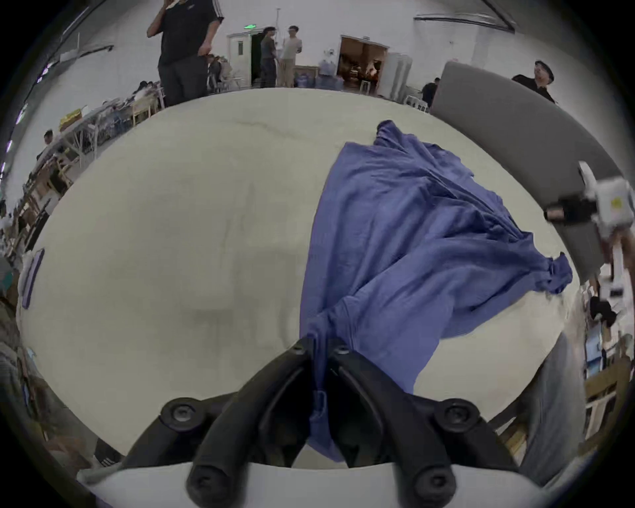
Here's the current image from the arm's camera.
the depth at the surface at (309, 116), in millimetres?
423mm
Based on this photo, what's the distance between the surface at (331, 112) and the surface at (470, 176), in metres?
0.434m
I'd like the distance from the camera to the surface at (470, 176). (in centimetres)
32.9cm
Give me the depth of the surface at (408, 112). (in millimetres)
760mm
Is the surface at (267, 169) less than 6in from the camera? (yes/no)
no
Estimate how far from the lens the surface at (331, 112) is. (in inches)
18.7in
